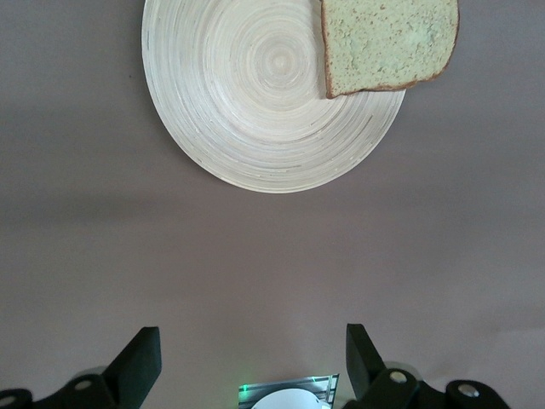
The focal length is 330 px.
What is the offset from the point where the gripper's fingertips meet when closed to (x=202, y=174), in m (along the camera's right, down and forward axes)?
(-0.085, -0.106, 0.267)

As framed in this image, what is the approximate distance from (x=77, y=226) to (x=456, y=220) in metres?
0.567

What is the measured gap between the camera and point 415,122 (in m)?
0.458

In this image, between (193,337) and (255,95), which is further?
(193,337)

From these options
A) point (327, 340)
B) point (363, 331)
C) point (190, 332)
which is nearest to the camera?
point (363, 331)

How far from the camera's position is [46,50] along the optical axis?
1.132 feet

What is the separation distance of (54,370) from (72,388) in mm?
524

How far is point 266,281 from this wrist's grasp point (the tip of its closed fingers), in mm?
354

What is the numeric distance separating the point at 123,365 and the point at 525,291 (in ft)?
2.519

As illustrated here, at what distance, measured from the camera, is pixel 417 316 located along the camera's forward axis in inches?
24.08

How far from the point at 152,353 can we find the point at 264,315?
415 mm

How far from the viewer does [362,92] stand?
1.335ft

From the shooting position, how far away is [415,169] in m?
0.487

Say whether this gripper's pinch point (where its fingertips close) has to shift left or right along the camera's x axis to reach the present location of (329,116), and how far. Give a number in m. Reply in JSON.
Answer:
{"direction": "right", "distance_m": 0.078}

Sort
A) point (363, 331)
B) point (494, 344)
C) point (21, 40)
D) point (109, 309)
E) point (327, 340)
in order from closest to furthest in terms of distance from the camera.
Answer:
point (363, 331) < point (21, 40) < point (109, 309) < point (327, 340) < point (494, 344)

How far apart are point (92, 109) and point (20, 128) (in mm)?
80

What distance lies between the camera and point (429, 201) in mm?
514

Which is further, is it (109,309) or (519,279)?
(519,279)

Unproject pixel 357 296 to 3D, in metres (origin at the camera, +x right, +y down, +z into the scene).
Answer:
(0.140, 0.152, 0.563)

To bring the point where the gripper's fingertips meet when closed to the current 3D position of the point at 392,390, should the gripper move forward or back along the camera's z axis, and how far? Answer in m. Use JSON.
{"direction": "back", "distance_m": 0.066}

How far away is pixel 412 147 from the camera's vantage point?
47.3cm

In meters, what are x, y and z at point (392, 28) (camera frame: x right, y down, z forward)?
(0.126, -0.193, 0.351)

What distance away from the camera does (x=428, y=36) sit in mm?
350

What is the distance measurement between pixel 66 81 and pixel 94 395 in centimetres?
37.0

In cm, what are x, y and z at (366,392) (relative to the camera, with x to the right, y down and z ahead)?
(2.7, 5.5, 9.8)

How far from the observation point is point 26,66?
347 millimetres

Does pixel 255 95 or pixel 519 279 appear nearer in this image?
pixel 255 95
